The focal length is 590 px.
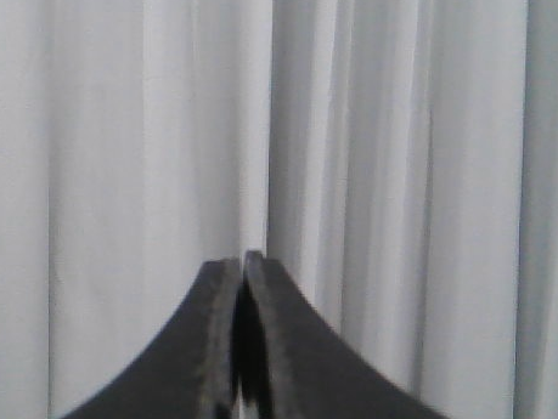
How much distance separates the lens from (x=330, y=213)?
0.734 meters

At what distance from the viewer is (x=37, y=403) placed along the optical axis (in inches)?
25.67

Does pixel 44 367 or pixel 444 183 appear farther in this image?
pixel 444 183

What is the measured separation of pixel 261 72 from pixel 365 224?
0.228 meters

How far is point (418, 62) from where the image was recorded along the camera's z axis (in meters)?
0.722

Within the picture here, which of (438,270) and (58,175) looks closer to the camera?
(58,175)

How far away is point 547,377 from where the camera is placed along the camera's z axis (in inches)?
30.93

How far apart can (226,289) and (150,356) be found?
0.090 feet

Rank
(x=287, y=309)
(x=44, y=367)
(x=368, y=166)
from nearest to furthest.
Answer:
(x=287, y=309) → (x=44, y=367) → (x=368, y=166)

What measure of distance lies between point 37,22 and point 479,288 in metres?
0.605

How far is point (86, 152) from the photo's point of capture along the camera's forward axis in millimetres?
660

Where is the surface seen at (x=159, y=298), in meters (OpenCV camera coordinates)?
(-0.134, 0.100, 0.676)

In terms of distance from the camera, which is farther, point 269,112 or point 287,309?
point 269,112

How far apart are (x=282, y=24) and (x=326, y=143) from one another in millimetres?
155

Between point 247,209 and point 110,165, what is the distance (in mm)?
166

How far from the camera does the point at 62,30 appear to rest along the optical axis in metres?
0.638

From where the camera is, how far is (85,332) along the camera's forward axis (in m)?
0.678

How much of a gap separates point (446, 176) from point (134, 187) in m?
0.394

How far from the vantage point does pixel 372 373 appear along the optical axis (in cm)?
8.0

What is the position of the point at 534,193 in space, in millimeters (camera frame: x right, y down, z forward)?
(329, -22, 800)

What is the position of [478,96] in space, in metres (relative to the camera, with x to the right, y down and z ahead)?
(0.247, -0.141, 0.753)

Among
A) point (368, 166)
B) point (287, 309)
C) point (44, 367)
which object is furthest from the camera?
point (368, 166)

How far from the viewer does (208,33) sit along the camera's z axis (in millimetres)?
692
